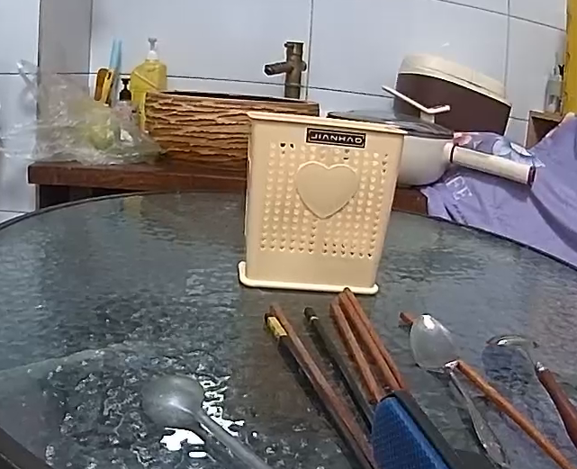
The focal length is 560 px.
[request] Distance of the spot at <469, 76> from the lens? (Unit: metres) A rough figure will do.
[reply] 1.29 m.
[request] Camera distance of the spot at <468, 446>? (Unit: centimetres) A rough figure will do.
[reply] 30 cm.
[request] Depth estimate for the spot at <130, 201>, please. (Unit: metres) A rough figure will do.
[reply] 0.78 m.
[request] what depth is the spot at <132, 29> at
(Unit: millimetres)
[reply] 1373 mm.
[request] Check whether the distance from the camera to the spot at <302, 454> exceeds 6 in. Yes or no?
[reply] Yes.
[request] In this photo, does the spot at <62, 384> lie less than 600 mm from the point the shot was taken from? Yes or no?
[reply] Yes.
